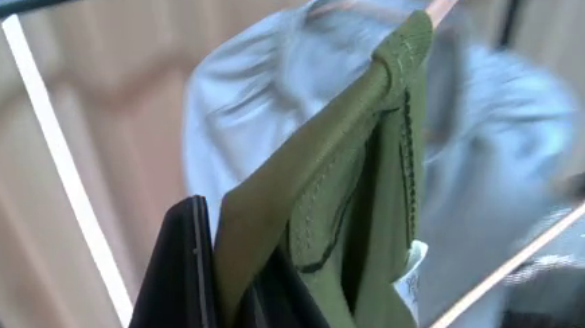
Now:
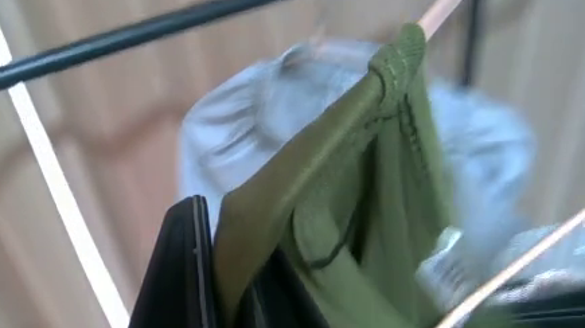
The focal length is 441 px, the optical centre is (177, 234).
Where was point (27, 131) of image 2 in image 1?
[23, 75]
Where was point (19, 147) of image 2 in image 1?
[13, 92]
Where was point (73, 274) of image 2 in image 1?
[67, 234]
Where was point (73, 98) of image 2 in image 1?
[72, 42]
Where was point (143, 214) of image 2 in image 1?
[143, 174]
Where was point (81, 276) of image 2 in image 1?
[76, 236]
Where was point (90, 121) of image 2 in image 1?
[91, 69]
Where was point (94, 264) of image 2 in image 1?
[90, 224]
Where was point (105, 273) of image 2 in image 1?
[101, 234]
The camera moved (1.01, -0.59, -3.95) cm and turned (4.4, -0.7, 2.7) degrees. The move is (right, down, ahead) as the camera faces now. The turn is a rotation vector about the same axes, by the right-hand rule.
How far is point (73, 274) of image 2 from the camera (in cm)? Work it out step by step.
Same point in image 1: (67, 234)
Lens distortion: small
With the camera's turn undone = (67, 234) rotated by (-4.4, 0.7, -2.7) degrees = (73, 273)
Parallax in y = 273 - 274 = -1 px, too small to triangulate
Estimated depth ≈ 83.7 cm
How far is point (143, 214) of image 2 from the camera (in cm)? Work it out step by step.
Same point in image 1: (143, 174)
Lens distortion: small
With the camera's turn undone = (143, 174) rotated by (-4.4, 0.7, -2.7) degrees = (147, 210)
Parallax in x = 147 - 143 = 4 px, too small to triangulate
Estimated depth ≈ 80.3 cm
